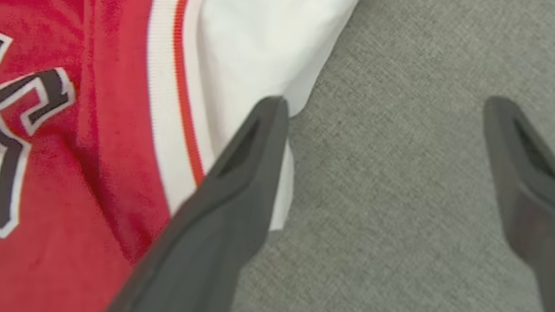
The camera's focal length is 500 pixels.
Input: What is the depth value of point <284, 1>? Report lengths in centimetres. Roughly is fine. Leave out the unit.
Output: 17
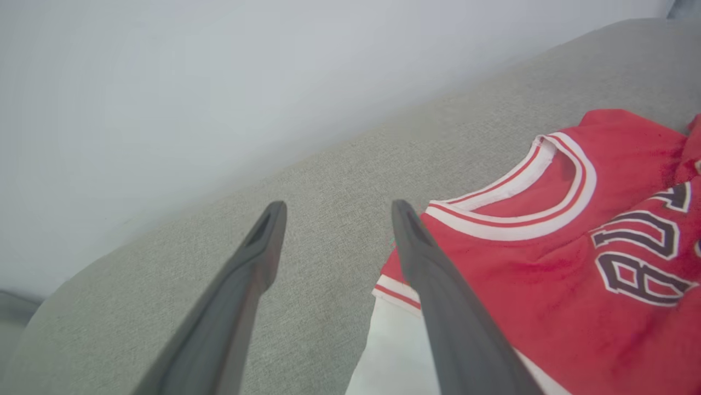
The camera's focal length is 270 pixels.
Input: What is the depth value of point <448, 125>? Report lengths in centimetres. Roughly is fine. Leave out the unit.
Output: 35
